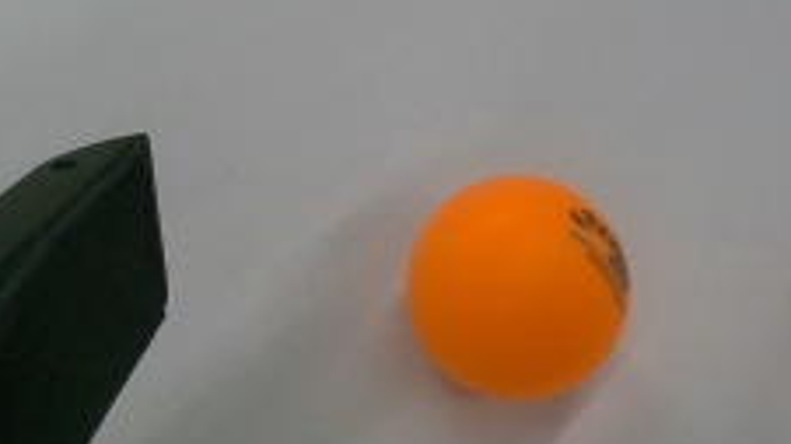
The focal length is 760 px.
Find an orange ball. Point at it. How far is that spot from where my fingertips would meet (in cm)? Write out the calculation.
Where the fingertips would meet: pixel (494, 171), depth ≈ 11.2 cm
Orange ball: pixel (516, 277), depth ≈ 12.5 cm
Forward = object depth − fingertip depth = 12.5 − 11.2 = 1.3 cm
Right of the fingertips ≈ 0.5 cm
Down from the fingertips ≈ 1.8 cm
Total distance = √(forward² + right² + down²) = √(1.3² + 0.5² + 1.8²) = 2.3 cm
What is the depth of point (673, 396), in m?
0.154
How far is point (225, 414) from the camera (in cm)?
13.8
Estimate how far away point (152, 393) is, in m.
0.138
